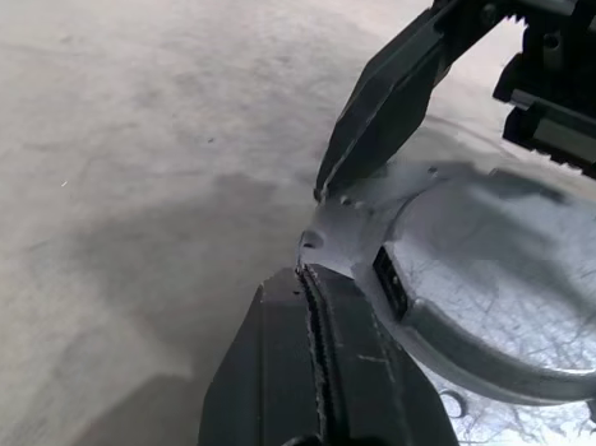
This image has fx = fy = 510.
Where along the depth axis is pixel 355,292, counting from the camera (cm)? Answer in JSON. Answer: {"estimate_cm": 8.9}
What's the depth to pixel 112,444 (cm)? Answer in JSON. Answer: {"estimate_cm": 9.4}
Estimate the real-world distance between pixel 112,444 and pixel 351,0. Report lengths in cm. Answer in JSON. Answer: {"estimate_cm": 36.2}
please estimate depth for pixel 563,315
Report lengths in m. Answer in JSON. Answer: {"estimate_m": 0.110}
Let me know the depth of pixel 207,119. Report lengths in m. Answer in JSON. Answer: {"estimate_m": 0.195}
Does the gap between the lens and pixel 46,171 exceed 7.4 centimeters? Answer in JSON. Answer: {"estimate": true}
